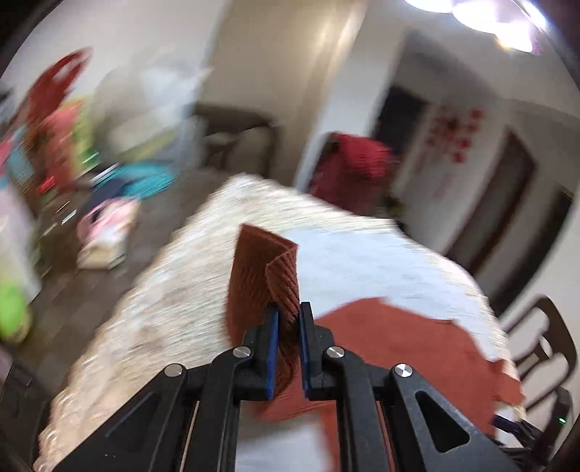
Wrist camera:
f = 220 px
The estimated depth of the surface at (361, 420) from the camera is 4.2 cm.
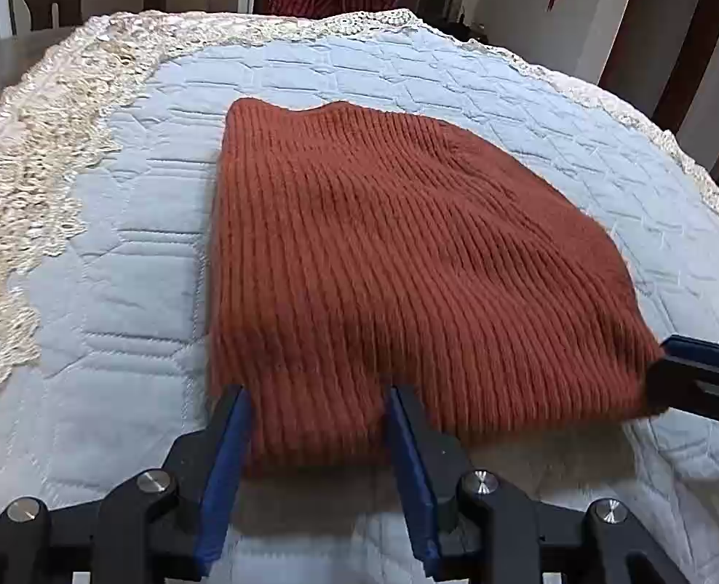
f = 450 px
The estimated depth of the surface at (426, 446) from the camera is 9.3 cm.
